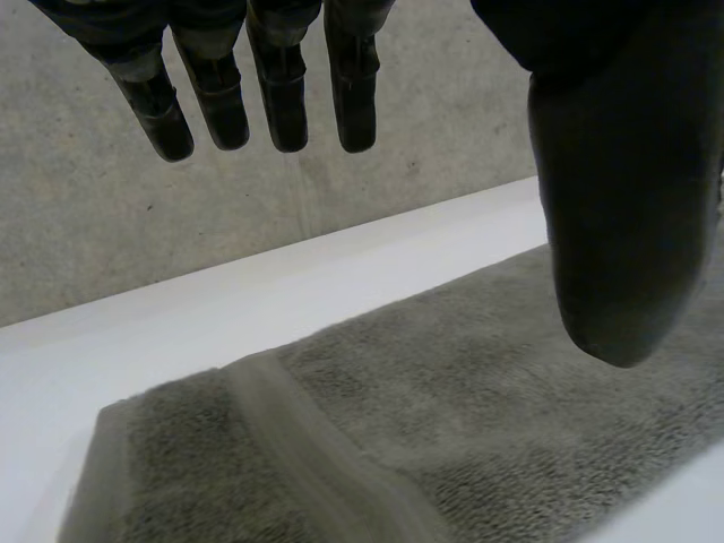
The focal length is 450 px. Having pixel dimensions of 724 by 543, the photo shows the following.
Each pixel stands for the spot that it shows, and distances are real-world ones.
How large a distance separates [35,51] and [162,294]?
30.7cm

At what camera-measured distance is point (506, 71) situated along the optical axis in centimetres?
81.7

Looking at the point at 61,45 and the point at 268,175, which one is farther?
the point at 268,175

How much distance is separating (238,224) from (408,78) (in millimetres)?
367

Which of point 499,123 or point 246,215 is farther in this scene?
point 499,123

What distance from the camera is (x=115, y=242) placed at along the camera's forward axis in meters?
0.57

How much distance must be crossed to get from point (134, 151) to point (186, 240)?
13.0cm

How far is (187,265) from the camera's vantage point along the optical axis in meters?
0.62

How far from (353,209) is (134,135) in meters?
0.33

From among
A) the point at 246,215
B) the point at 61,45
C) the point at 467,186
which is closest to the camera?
the point at 61,45

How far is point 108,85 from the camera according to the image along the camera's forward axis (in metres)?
0.53

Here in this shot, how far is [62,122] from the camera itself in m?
0.52

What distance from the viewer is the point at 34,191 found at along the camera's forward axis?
52.2 centimetres

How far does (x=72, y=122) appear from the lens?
1.724 ft

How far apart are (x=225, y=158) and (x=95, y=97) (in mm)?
165

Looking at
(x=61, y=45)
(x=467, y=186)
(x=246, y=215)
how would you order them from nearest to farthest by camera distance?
(x=61, y=45) < (x=246, y=215) < (x=467, y=186)

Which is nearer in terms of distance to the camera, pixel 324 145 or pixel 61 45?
pixel 61 45

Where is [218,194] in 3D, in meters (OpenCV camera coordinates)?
(-0.202, -0.114, 0.622)

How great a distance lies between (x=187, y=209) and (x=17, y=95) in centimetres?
21.7

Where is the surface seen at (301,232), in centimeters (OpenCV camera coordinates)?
(-9.6, -6.7, 69.1)

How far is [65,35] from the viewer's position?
0.51 meters

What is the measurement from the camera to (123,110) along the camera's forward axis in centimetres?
54.8

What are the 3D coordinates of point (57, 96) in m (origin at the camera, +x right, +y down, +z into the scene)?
(-0.357, -0.209, 0.514)
